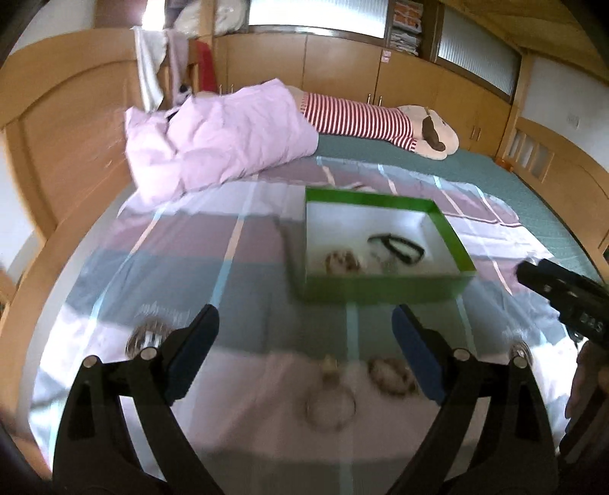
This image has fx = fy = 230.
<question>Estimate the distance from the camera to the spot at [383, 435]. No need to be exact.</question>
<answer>189 mm</answer>
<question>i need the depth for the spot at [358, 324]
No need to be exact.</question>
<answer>305 mm</answer>
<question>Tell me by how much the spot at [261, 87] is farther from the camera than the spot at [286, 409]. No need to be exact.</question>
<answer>415 mm</answer>
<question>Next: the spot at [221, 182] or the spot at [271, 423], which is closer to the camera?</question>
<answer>the spot at [271, 423]</answer>
